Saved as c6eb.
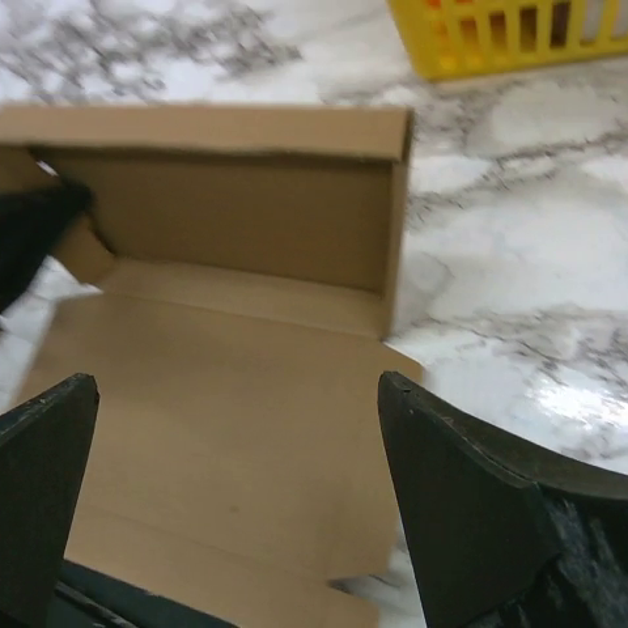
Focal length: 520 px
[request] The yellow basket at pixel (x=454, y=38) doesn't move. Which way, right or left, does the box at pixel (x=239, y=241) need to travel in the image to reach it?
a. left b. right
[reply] b
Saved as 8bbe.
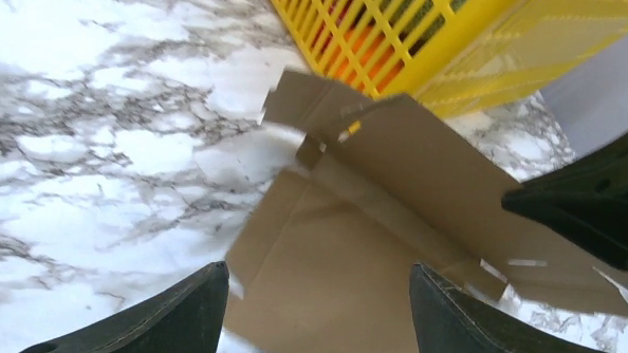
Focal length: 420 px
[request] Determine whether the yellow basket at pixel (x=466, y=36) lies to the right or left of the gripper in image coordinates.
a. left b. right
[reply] b
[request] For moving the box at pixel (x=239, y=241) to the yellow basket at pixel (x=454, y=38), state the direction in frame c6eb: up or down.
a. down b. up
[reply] b
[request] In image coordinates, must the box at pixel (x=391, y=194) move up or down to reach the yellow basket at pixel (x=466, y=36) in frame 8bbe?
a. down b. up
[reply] b
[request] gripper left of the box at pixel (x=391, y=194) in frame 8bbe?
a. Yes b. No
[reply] a
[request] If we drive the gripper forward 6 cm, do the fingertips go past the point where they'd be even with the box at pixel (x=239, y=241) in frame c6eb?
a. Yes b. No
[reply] b
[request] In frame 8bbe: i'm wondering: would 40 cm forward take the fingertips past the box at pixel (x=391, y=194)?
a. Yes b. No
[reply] a
